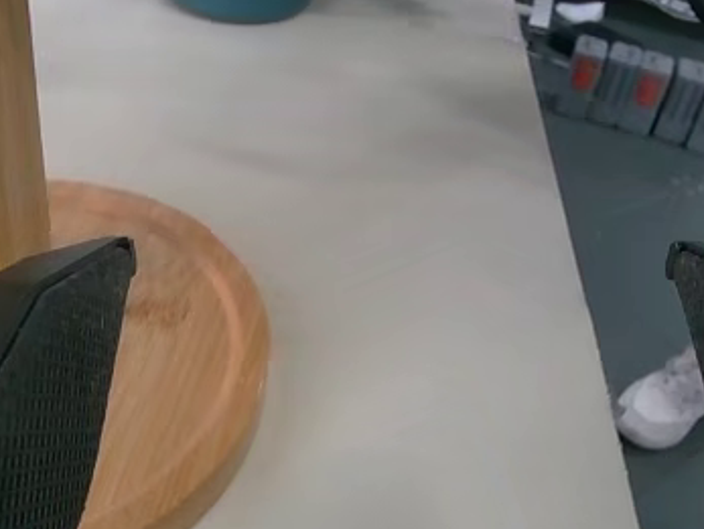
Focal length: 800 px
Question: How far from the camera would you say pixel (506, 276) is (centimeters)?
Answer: 26.8 cm

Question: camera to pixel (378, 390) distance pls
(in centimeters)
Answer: 21.9 cm

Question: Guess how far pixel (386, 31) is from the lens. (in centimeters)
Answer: 40.4 cm

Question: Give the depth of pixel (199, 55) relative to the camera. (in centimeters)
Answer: 35.3 cm

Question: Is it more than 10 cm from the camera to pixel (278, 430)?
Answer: yes

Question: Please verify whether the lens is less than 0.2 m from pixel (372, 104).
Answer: no

